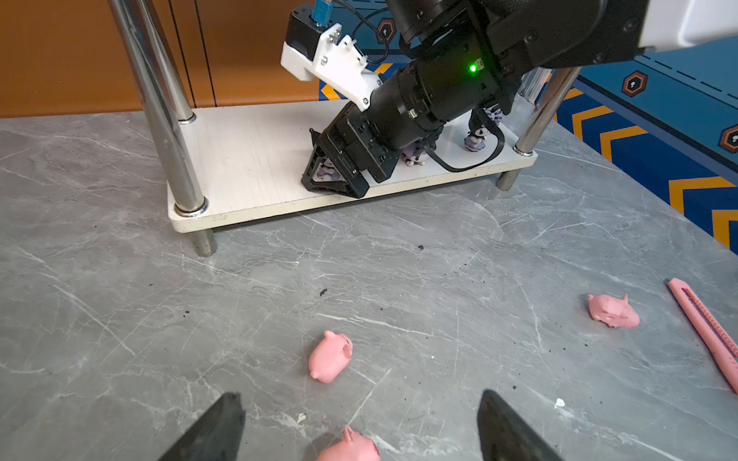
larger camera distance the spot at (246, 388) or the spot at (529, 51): the spot at (246, 388)
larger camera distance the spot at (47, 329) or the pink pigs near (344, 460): the spot at (47, 329)
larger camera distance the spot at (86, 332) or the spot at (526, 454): the spot at (86, 332)
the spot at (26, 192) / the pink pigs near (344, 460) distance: 46.3cm
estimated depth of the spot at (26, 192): 35.3cm
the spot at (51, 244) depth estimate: 31.6cm
